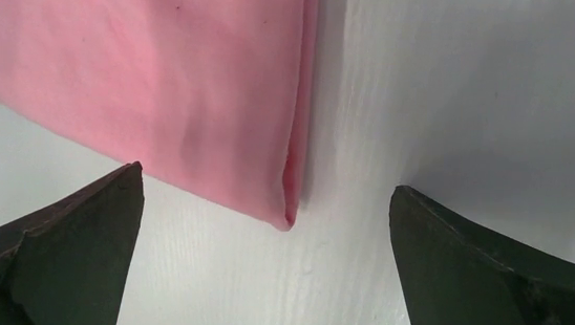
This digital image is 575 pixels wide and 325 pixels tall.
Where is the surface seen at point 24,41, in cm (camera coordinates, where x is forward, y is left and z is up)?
(21.7, 13.1, 6.0)

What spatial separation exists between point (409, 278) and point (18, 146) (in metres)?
0.258

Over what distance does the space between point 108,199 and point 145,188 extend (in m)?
0.108

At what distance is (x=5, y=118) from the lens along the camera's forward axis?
0.904ft

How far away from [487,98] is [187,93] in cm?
10.7

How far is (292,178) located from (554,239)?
0.279ft

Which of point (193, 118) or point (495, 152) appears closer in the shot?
point (495, 152)

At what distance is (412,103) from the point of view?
0.138 metres

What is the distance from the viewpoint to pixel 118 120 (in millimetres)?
203

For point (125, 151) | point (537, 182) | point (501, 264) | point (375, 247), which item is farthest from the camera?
point (125, 151)

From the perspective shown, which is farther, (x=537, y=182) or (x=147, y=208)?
(x=147, y=208)

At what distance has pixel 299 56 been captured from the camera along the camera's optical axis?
0.482 feet

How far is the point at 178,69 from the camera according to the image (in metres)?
0.170

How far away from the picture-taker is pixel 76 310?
10.0 centimetres

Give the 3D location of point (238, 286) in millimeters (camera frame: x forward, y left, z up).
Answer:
(219, 24, -59)

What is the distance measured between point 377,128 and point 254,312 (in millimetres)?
119

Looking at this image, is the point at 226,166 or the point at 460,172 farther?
the point at 226,166

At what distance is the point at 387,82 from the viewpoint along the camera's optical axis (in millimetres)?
139

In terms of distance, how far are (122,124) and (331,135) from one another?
0.333ft

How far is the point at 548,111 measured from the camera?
120 mm

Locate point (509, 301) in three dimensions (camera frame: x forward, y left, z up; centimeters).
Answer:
(7.7, -3.6, -2.3)

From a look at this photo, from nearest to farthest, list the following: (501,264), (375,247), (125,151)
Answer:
(501,264) → (375,247) → (125,151)

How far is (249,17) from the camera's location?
148 millimetres
